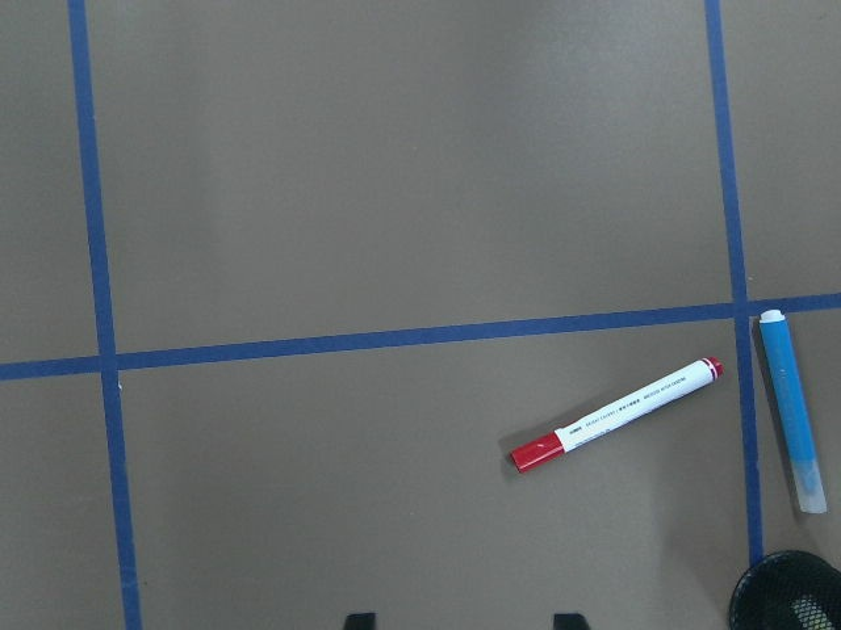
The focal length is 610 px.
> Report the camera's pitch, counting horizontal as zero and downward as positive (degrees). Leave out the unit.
86
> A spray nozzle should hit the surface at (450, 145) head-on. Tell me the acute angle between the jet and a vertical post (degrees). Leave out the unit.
0
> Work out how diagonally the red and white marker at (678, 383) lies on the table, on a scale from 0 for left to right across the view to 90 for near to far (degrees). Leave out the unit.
25
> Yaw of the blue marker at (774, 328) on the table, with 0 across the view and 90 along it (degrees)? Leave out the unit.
76
